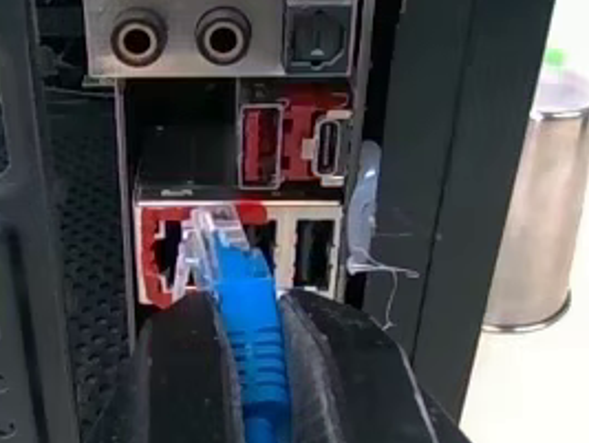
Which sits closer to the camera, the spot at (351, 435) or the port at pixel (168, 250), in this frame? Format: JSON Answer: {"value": "spot at (351, 435)"}
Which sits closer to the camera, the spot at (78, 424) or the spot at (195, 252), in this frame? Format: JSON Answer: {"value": "spot at (195, 252)"}
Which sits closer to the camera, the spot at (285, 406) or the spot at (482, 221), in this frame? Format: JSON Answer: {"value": "spot at (285, 406)"}
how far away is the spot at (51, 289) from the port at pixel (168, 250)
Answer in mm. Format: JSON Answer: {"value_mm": 20}
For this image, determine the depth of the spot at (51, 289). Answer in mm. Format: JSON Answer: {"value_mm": 136}
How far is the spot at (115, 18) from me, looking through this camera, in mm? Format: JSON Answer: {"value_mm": 118}
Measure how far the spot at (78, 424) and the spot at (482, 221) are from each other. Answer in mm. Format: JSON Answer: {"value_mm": 78}
